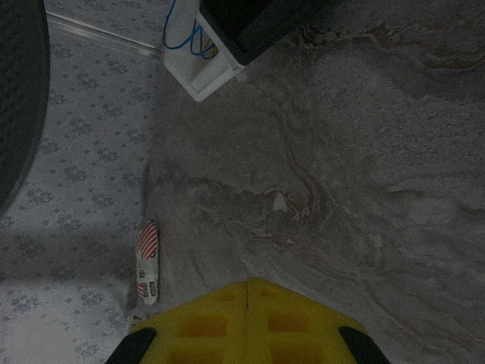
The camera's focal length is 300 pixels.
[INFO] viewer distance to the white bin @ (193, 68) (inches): 15.6
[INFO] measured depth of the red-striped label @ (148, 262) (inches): 22.3
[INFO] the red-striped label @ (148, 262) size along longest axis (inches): 6.4
